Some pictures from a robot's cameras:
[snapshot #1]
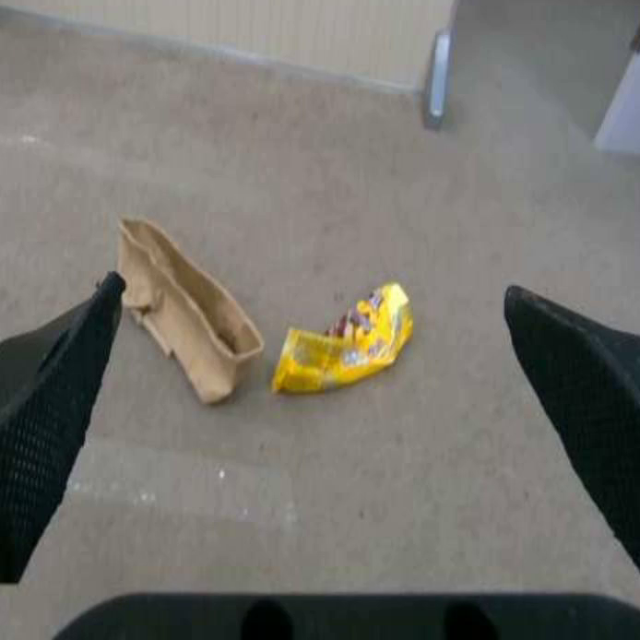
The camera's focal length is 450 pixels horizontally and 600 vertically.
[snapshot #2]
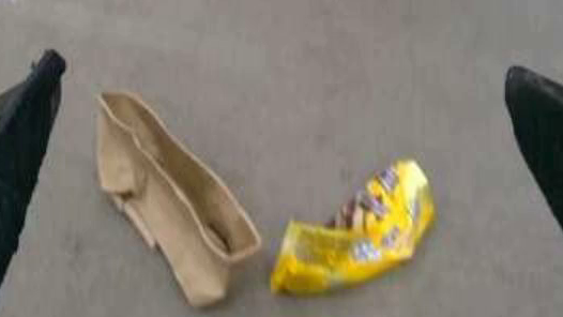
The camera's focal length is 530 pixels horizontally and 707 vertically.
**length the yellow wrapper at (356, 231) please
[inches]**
7.5

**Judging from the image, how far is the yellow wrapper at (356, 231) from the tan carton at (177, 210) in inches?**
6.8

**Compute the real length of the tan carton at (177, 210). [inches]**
8.0

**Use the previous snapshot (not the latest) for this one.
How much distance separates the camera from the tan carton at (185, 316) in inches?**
19.2

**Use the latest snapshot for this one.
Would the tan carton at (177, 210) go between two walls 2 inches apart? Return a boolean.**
false

